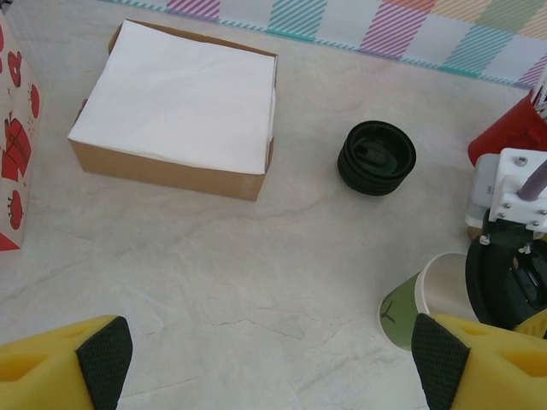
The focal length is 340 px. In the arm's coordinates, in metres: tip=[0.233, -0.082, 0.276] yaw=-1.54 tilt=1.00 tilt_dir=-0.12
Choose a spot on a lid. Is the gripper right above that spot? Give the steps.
Lid: at (506, 286)
Where the gripper would land: (205, 382)
Error right in the image ≈ 0.207 m
Error up in the image ≈ 0.057 m
Image right, in the arm's axes = (cos(yaw), sin(yaw)) = (cos(-1.54), sin(-1.54)) = (0.031, -1.000)
Image up, in the arm's axes = (-sin(yaw), cos(yaw)) = (1.000, 0.031)
Move = error right × image right + error up × image up = 0.207 × (0.031, -1.000) + 0.057 × (1.000, 0.031) = (0.063, -0.205) m
New position = tip + move = (0.233, -0.082) + (0.063, -0.205) = (0.296, -0.287) m
Length of the move = √(0.063² + (-0.205)²) = 0.214 m
Lined up (within 0.02 m)? 0.214 ≥ 0.02, so no
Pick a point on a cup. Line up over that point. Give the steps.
Cup: at (409, 306)
Where the gripper would land: (205, 382)
Error right in the image ≈ 0.171 m
Error up in the image ≈ 0.058 m
Image right, in the arm's axes = (cos(yaw), sin(yaw)) = (cos(-1.54), sin(-1.54)) = (0.031, -1.000)
Image up, in the arm's axes = (-sin(yaw), cos(yaw)) = (1.000, 0.031)
Move = error right × image right + error up × image up = 0.171 × (0.031, -1.000) + 0.058 × (1.000, 0.031) = (0.063, -0.169) m
New position = tip + move = (0.233, -0.082) + (0.063, -0.169) = (0.296, -0.251) m
Length of the move = √(0.063² + (-0.169)²) = 0.180 m
Lined up to begin with (within 0.02 m)? 0.180 ≥ 0.02, so no
